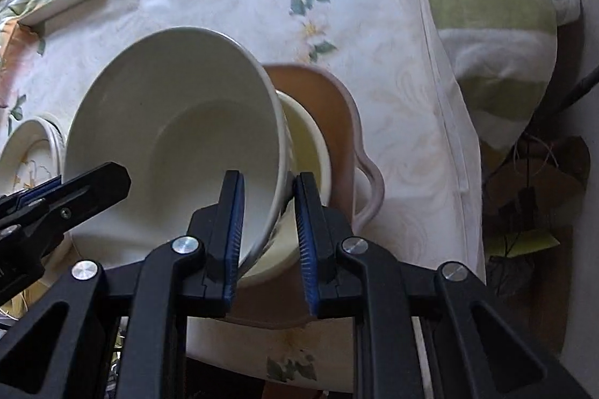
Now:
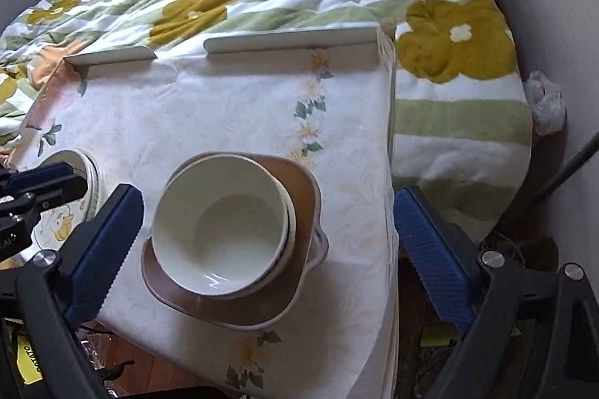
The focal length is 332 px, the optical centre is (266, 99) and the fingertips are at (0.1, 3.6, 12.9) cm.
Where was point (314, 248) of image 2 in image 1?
[361, 192]
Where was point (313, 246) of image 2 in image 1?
[359, 189]
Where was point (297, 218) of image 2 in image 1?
[328, 146]
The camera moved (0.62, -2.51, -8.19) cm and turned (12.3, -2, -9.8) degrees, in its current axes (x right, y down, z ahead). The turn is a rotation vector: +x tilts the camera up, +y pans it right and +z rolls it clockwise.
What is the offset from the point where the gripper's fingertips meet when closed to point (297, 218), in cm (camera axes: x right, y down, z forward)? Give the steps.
Same point in image 1: (328, 146)
Lens distortion: small
With the camera's turn undone = (328, 146) rotated by (-12.3, 2, 9.8) degrees = (328, 234)
Shift in x = 328 - 297 = 31 px
Pixels from centre = 328 - 266 = 62 px
Depth = (focal length * move right - pixels from centre * move ahead) / shift = (332 * 0.62 - 62 * (-8.19)) / 31 = (205.84 - (-507.78)) / 31 = 713.62 / 31 = 23.0 cm
Right of the camera: about 2.3 cm
Down from the camera: about 8.7 cm
From the fingertips = (right, down, depth) - fingertips = (2.3, 8.7, 23.0) - (0.1, 3.6, 12.9) = (2.2, 5.1, 10.1) cm
Between the fingers? no
